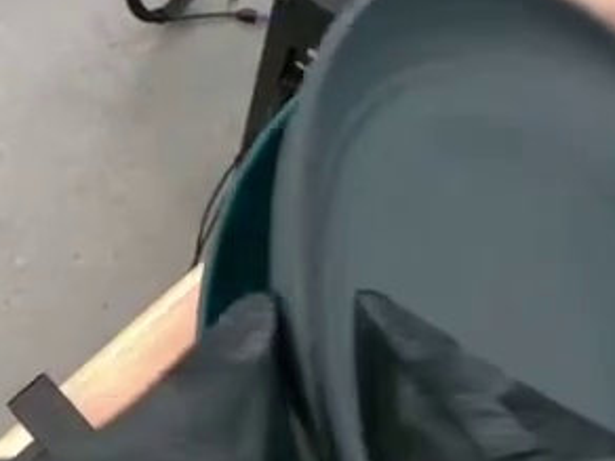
What depth would a depth sensor at the camera report for the point at x=283, y=318? Give it in inches. Leave out the unit.
Answer:
4.1
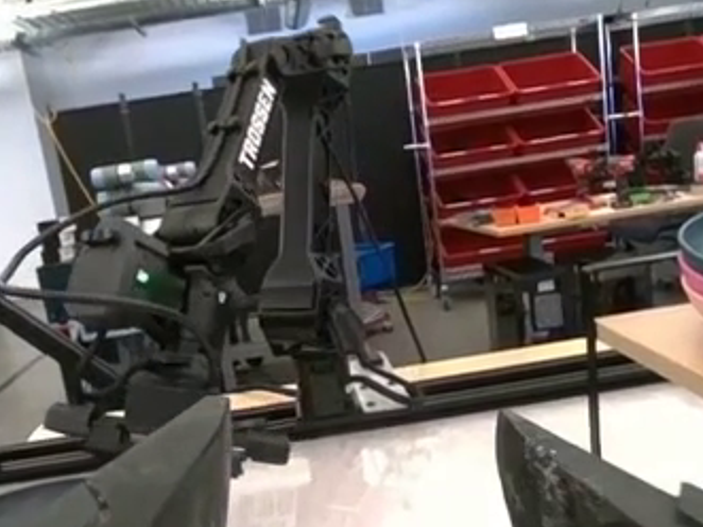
What depth would a depth sensor at the camera report for the point at x=215, y=523? Give it in inches. Leave out the unit.
Answer:
3.5
